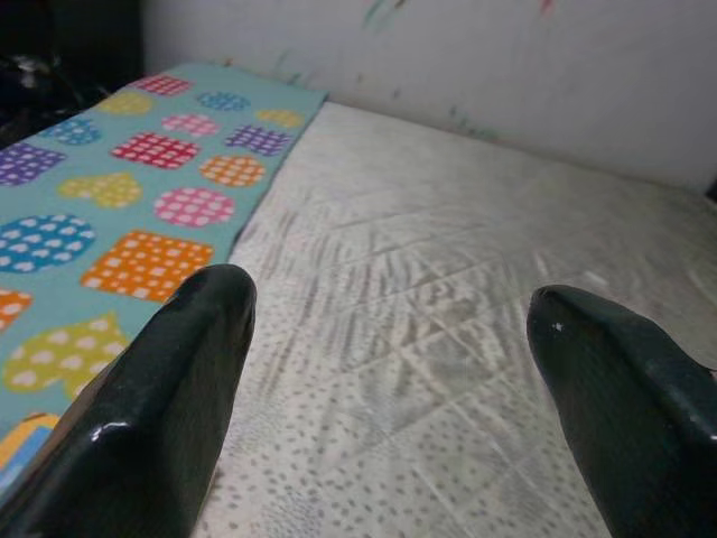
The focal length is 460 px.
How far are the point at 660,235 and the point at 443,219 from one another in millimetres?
591

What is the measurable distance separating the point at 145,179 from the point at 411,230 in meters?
0.492

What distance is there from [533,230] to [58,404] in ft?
2.903

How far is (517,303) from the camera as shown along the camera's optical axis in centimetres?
75.5

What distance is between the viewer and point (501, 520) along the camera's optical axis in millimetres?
454

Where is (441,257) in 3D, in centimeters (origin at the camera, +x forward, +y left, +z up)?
(81.8, -14.0, 2.4)

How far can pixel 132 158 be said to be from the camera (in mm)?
852

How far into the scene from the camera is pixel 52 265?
59.9 centimetres

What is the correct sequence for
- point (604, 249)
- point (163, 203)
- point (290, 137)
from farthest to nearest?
point (290, 137), point (604, 249), point (163, 203)

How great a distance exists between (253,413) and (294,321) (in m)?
0.151

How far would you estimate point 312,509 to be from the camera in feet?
1.394

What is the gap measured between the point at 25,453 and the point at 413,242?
0.622 m

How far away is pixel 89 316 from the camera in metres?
0.546

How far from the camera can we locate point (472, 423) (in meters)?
0.542

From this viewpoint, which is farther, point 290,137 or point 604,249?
point 290,137

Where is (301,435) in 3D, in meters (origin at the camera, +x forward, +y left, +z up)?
(0.482, 0.066, -0.174)

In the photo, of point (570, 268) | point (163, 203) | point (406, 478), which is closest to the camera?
point (406, 478)

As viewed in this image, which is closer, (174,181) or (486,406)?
(486,406)

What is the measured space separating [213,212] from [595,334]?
2.503 feet

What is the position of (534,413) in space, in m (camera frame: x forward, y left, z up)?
(0.576, -0.216, -0.180)

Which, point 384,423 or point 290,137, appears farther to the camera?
point 290,137

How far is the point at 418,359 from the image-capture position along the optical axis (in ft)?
1.988

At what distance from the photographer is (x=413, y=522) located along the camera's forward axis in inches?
17.12
